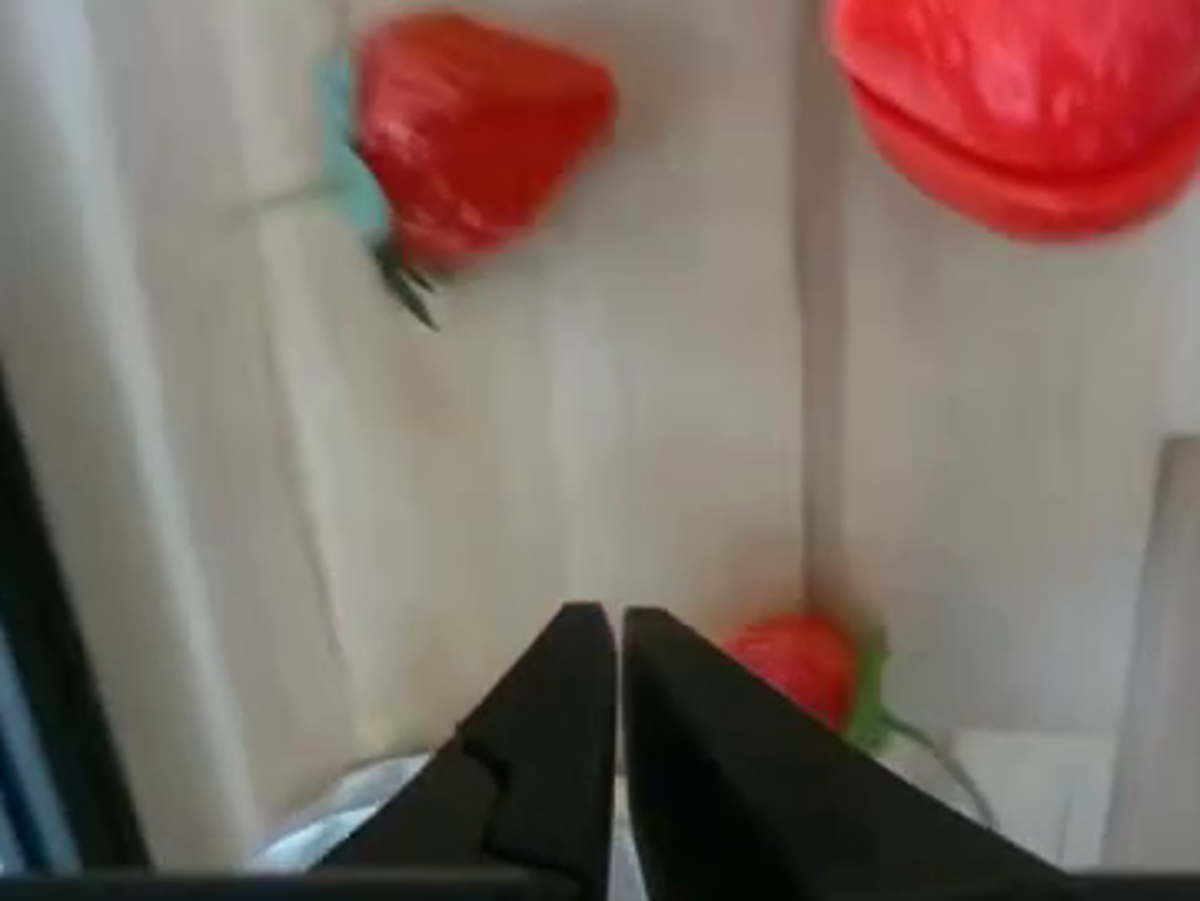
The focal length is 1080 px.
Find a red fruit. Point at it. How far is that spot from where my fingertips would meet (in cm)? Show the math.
Where the fingertips would meet: at (617, 651), depth ≈ 11.0 cm
Red fruit: at (490, 104), depth ≈ 12.7 cm
Ahead = object depth − fingertip depth = 12.7 − 11.0 = 1.7 cm
Right of the fingertips ≈ -1.3 cm
Down from the fingertips ≈ -6.1 cm
Straight-line distance = √(ahead² + right² + down²) = √(1.7² + (-1.3)² + (-6.1)²) = 6.5 cm
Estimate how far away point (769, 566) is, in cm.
17.1
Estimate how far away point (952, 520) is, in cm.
16.2
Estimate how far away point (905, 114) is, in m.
0.112
